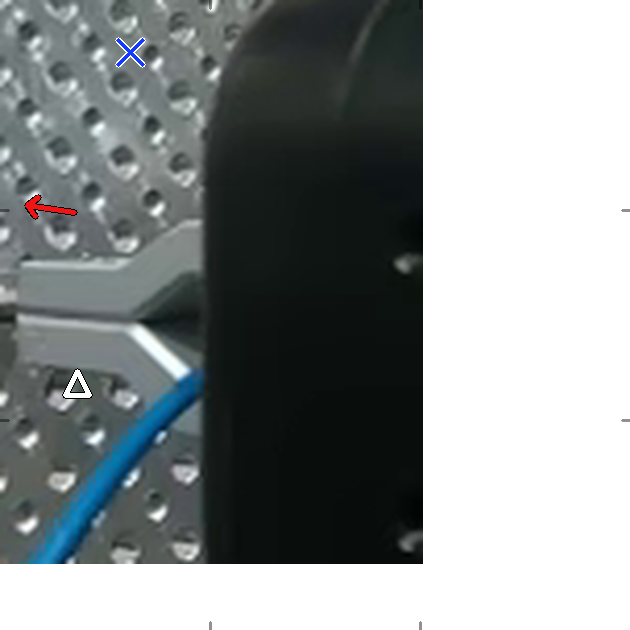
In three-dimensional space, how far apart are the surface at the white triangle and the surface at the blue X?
Just about 9.0 cm.

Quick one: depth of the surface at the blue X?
Roughly 33.6 cm.

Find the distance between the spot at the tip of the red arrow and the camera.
Roughly 31.4 cm.

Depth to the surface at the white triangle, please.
Its depth is about 31.7 cm.

